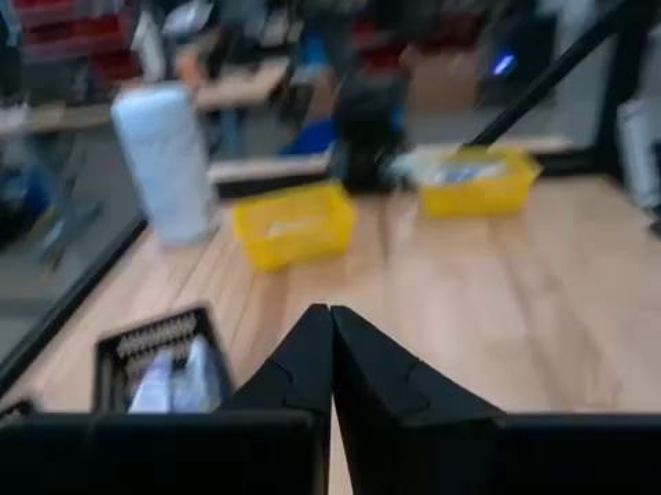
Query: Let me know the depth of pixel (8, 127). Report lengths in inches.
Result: Maybe 84.1 inches.
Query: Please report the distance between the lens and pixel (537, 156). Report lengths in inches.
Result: 30.1 inches.
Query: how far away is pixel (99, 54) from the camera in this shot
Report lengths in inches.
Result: Depth: 129.4 inches.
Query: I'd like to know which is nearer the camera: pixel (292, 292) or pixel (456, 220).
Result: Pixel (292, 292), it seems.
